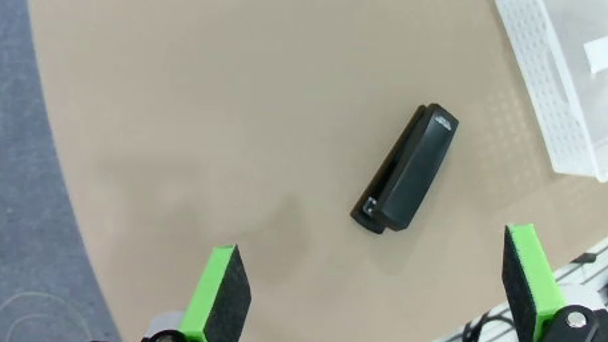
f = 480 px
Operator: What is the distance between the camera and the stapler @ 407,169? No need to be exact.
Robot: 0.38 meters
